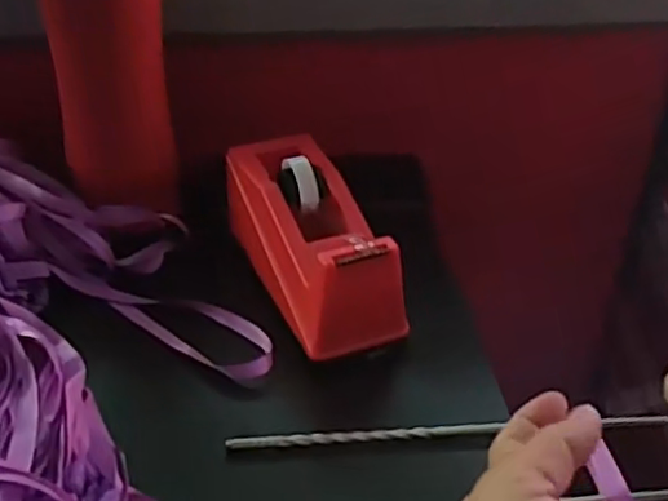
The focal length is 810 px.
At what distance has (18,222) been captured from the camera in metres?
0.495

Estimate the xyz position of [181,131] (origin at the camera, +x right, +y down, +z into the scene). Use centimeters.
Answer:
(-11.2, -8.8, 59.3)

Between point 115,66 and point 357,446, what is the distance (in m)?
0.274

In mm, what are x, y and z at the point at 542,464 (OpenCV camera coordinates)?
(72, 74, 282)

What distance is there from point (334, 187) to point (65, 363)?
0.188m

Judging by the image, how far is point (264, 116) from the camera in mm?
611

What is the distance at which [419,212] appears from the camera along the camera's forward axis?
624mm

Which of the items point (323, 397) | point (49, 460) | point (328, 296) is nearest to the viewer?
point (49, 460)

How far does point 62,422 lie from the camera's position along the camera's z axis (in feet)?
1.186

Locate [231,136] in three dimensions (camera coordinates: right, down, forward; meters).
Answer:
(-0.076, -0.086, 0.607)

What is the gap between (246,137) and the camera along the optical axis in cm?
61.0

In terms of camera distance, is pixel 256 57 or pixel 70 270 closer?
pixel 70 270

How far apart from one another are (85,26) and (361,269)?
226 millimetres

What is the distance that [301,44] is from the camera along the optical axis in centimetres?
60.7

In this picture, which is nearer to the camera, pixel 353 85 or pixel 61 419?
pixel 61 419

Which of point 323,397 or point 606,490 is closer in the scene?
point 606,490

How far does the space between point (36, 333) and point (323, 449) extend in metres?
0.153

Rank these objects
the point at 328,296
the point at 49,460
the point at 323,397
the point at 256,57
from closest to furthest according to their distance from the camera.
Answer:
the point at 49,460 → the point at 328,296 → the point at 323,397 → the point at 256,57

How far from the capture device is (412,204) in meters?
0.624

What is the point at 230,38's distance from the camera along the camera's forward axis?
23.36 inches

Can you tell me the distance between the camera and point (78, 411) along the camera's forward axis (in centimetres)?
37.2

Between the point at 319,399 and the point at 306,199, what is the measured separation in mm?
119

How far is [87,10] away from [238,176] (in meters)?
0.133
